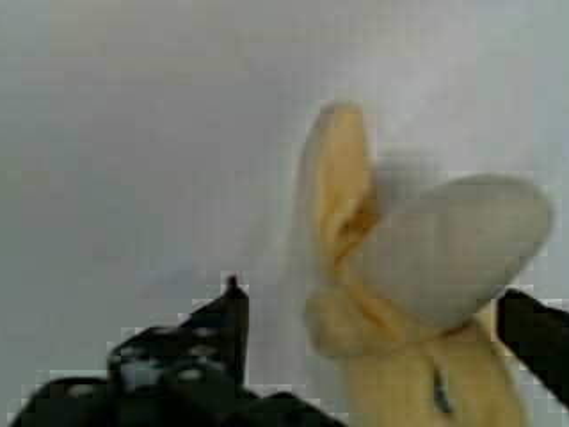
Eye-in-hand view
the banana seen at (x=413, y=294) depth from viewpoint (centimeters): 15
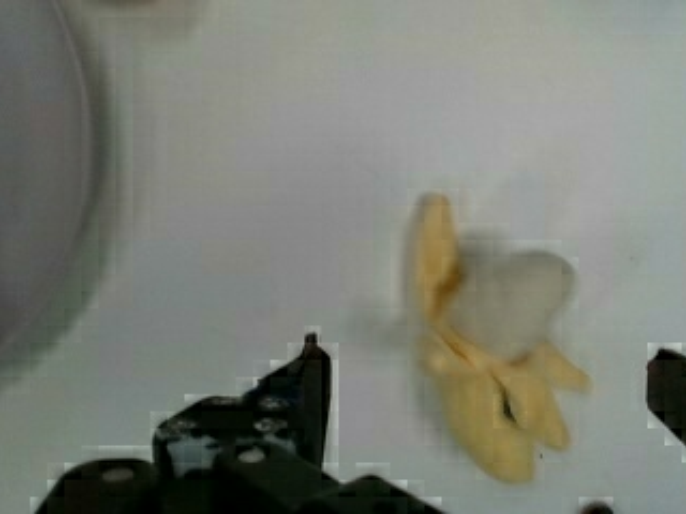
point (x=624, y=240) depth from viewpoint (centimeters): 29
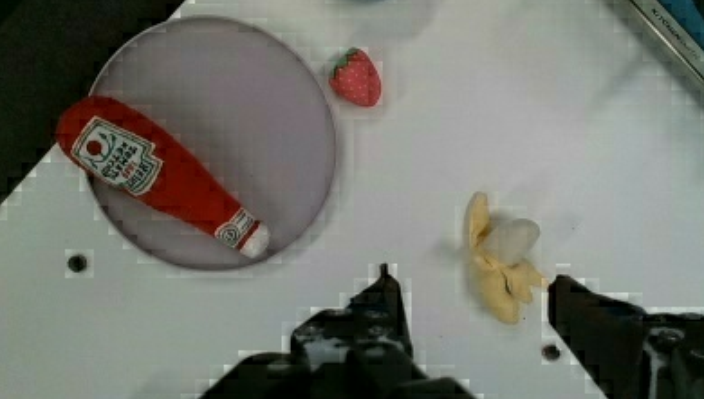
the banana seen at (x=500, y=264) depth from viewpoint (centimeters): 53
